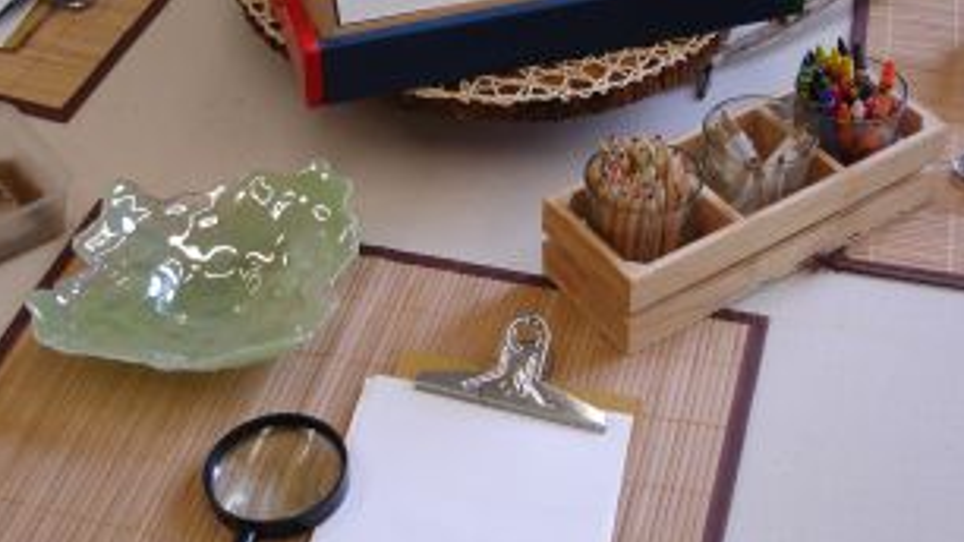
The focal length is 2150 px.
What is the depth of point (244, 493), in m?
1.106
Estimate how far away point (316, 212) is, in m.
1.236
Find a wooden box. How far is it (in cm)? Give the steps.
Position in the image: (735, 234)
Edge pixels: (568, 294), (943, 149)
Size in the image = sqrt((943 - 568)^2 + (294 - 149)^2) = 402 px
Physical size ≈ 22.1 cm
Distance = focal length * physical size / size in the image = 2150 * 22.1 / 402 = 118.2 cm
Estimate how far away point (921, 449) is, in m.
1.124
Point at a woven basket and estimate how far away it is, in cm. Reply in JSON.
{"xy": [518, 83], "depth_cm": 128.0}
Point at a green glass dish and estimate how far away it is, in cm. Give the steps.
Position in the image: (203, 272)
Edge pixels: (33, 322), (357, 228)
Size in the image = sqrt((357 - 33)^2 + (322 - 228)^2) = 337 px
Physical size ≈ 19.1 cm
Distance = focal length * physical size / size in the image = 2150 * 19.1 / 337 = 121.9 cm
